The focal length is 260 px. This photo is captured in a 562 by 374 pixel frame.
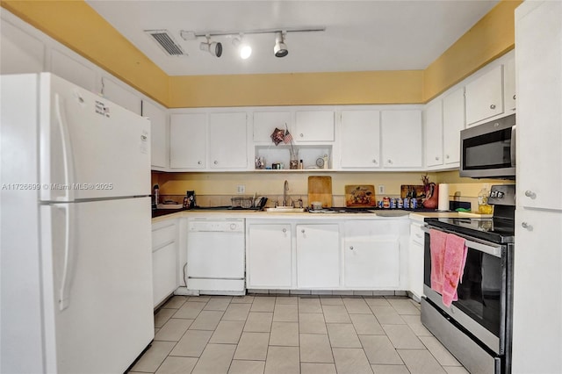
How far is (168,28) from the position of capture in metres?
2.18

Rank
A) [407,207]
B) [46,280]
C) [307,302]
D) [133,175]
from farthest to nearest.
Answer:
[407,207]
[307,302]
[133,175]
[46,280]

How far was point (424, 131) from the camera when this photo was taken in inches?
115

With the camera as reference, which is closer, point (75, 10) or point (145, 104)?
point (75, 10)

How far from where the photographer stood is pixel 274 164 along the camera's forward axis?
3150 mm

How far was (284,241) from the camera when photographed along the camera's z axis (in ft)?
8.73

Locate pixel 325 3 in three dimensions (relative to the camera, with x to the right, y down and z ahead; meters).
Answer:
(0.33, -1.35, 1.88)

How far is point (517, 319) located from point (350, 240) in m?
1.43

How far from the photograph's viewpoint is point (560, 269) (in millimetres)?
1098

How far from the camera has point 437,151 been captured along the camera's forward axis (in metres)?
2.67

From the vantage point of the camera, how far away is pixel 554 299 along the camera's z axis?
1117mm

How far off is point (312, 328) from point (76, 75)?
261 centimetres

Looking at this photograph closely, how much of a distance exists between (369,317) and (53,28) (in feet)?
10.5

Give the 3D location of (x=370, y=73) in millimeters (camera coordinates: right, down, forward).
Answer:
(1037, -1323, 2967)

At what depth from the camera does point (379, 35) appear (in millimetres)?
2285

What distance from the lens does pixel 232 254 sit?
8.82 feet

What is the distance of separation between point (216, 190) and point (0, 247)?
7.46ft

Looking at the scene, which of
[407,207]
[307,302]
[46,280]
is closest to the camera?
[46,280]

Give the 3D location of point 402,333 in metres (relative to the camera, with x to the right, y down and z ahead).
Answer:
(0.97, 1.17, 2.03)

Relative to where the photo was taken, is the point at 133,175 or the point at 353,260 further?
the point at 353,260

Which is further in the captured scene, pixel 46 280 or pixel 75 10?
pixel 75 10

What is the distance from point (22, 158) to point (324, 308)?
7.93ft

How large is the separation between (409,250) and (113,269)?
2555 mm
